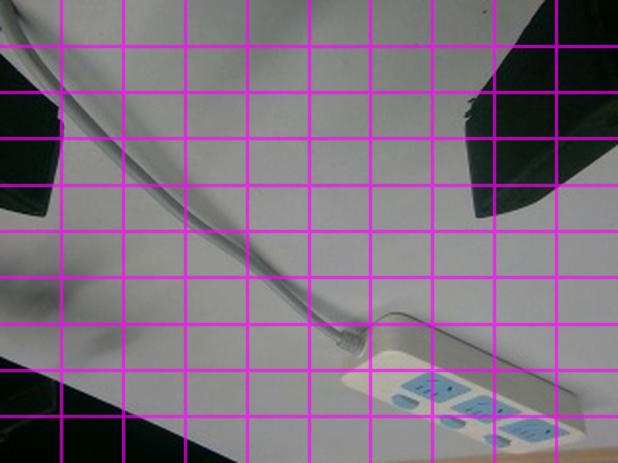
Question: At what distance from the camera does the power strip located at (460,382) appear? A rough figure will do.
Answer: about 11 in

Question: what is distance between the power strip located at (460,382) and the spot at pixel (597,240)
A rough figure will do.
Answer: about 5 in

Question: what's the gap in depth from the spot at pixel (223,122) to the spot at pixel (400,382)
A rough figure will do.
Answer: about 3 in

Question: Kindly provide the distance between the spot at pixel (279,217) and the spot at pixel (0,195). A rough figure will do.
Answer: about 7 in

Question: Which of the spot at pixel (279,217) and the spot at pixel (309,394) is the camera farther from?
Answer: the spot at pixel (309,394)

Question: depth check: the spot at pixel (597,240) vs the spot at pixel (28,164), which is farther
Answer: the spot at pixel (597,240)

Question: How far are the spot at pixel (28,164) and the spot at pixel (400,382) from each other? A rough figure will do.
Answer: about 11 in

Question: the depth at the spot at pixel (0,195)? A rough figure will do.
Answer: about 3 in

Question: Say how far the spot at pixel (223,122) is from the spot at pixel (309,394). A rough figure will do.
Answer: about 12 in

